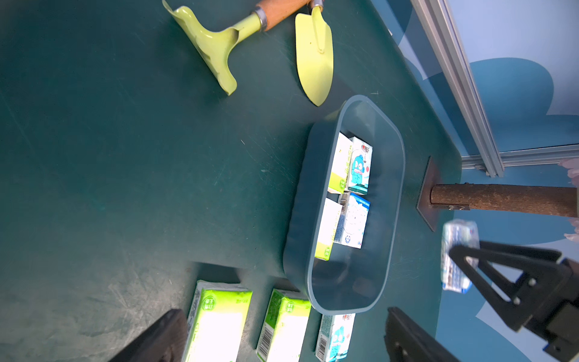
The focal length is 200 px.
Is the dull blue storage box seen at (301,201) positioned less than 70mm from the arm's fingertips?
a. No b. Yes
a
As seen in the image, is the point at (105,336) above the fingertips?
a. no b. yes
a
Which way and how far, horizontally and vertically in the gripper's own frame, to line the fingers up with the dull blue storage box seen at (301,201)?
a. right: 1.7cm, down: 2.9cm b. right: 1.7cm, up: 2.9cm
a
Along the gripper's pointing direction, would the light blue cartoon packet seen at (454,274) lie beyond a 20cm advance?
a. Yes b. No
b
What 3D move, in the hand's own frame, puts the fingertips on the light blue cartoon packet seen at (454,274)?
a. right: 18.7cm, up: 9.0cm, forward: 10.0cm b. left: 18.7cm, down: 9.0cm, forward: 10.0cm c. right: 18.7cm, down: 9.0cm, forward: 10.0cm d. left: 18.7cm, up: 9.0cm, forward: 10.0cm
c
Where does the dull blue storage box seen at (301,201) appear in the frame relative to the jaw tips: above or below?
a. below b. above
b
